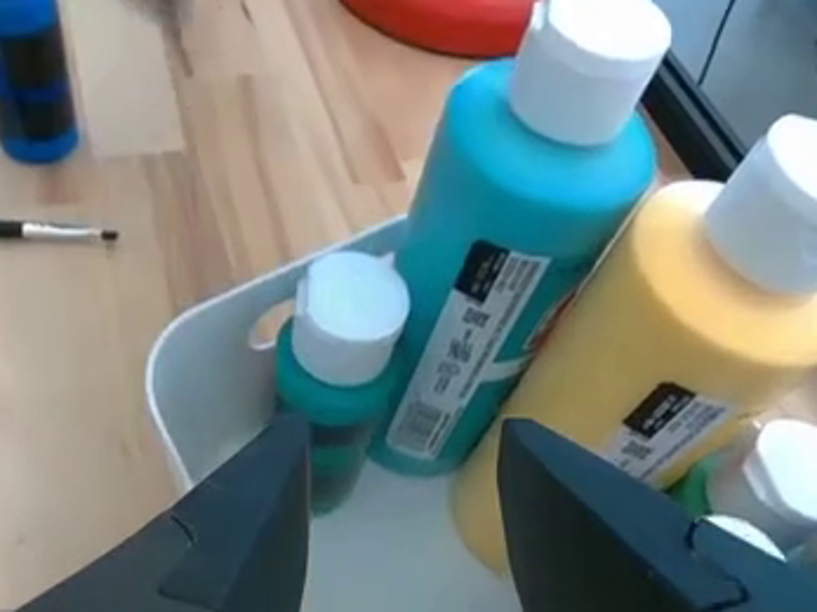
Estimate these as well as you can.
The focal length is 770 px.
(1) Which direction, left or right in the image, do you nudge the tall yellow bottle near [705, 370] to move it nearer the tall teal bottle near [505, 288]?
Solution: Left
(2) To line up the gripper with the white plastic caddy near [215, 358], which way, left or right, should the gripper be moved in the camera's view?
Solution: Left
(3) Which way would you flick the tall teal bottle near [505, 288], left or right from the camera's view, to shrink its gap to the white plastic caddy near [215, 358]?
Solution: Left
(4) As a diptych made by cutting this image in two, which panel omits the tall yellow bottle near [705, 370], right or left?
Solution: Left
